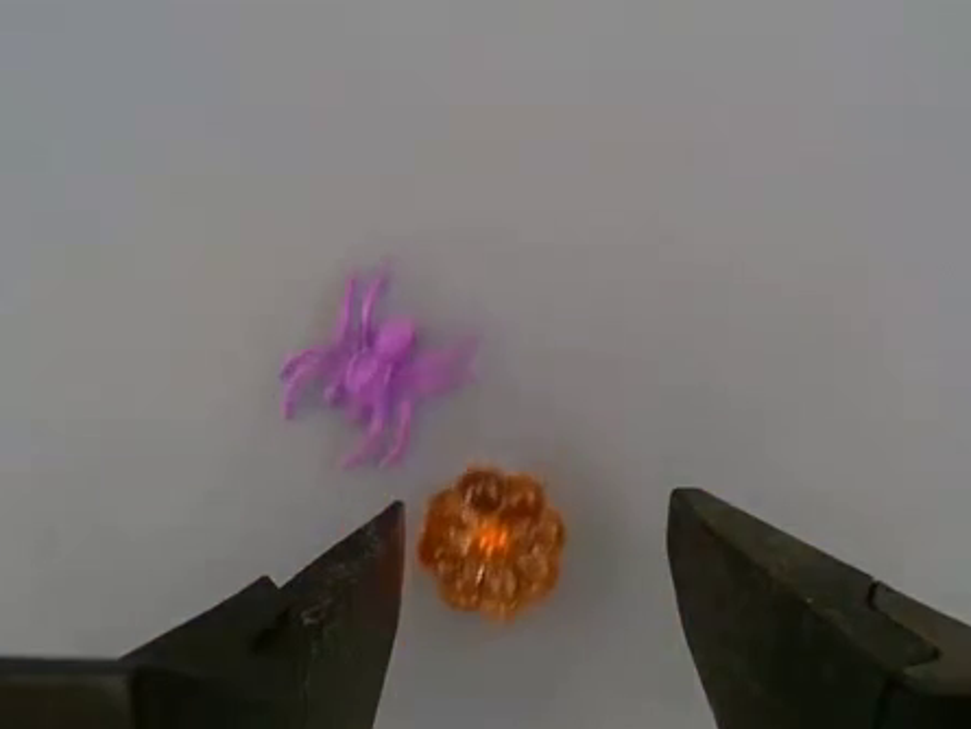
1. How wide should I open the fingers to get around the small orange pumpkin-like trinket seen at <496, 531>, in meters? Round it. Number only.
0.02
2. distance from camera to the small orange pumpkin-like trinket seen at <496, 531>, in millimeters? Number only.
108
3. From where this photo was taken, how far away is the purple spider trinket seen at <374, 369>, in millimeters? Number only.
117
